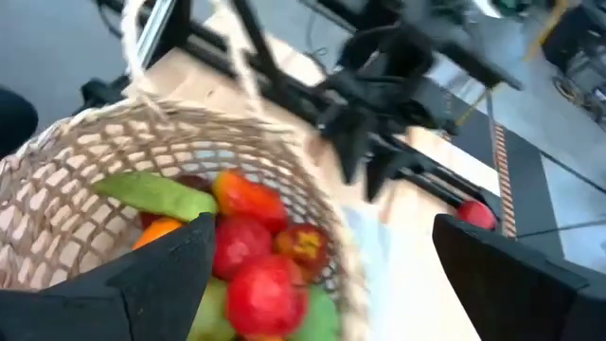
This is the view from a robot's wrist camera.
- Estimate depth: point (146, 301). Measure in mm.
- 65 millimetres
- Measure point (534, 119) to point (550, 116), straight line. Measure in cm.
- 37.9 centimetres
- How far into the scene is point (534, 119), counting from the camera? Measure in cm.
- 301.7 centimetres
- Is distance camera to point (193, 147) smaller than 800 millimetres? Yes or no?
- yes
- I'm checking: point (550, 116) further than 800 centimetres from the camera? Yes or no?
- no
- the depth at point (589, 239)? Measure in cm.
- 230.7 centimetres
